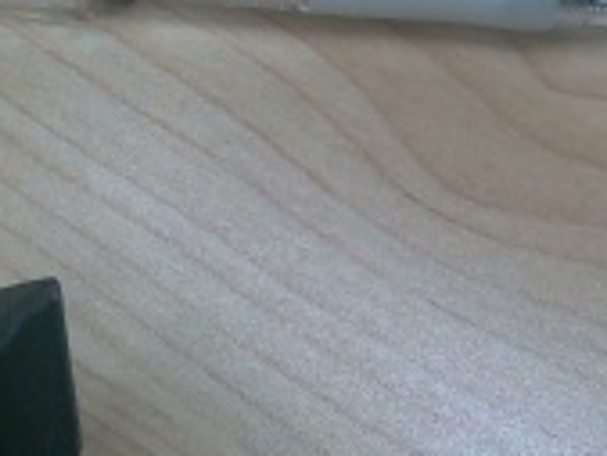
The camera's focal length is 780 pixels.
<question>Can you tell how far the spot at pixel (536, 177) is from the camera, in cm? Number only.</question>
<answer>11.2</answer>
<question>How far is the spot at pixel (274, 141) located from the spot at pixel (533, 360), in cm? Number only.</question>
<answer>5.0</answer>
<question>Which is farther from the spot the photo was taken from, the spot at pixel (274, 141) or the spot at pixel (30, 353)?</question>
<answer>spot at pixel (274, 141)</answer>
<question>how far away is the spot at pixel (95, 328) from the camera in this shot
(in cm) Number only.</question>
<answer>10.7</answer>
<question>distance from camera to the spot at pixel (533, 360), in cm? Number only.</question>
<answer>10.0</answer>
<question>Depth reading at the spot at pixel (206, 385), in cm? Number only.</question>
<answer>10.2</answer>
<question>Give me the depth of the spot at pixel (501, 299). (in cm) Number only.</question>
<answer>10.4</answer>
